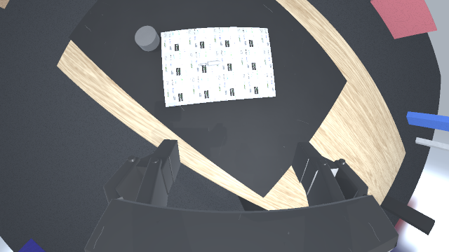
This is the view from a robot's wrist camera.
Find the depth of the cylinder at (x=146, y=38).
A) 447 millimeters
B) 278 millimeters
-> B
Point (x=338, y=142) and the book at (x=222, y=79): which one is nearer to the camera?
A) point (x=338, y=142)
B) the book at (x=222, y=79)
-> B
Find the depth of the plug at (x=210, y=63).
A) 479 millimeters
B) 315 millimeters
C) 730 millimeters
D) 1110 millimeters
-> B
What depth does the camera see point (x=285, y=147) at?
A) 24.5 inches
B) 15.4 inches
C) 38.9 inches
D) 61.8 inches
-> B
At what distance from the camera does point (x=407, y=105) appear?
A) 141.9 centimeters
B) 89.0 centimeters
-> A
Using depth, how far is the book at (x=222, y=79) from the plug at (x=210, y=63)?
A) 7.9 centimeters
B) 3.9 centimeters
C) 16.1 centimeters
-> B
